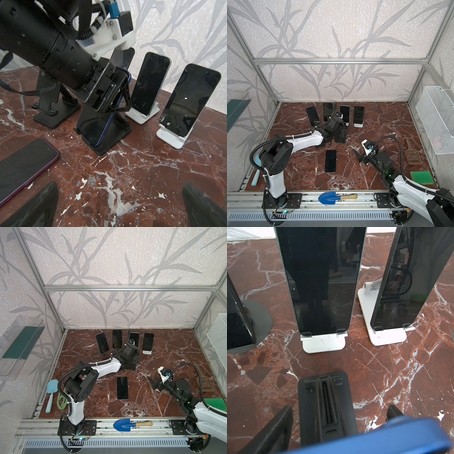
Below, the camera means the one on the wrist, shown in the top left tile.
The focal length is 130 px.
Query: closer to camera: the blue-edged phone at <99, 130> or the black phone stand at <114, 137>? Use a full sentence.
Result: Of the blue-edged phone at <99, 130> and the black phone stand at <114, 137>, the camera is closer to the blue-edged phone.
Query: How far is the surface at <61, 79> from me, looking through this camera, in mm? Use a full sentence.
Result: From the viewpoint of this photo, the surface at <61, 79> is 180 millimetres away.
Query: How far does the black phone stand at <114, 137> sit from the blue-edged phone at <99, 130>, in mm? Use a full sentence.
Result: Between the blue-edged phone at <99, 130> and the black phone stand at <114, 137>, the distance is 74 millimetres.
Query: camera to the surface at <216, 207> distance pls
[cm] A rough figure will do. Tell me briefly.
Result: The surface at <216, 207> sits 7 centimetres from the camera.
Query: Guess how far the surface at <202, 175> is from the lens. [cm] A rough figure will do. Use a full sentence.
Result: The surface at <202, 175> appears at a camera distance of 25 centimetres.
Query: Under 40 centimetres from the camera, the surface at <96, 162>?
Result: yes
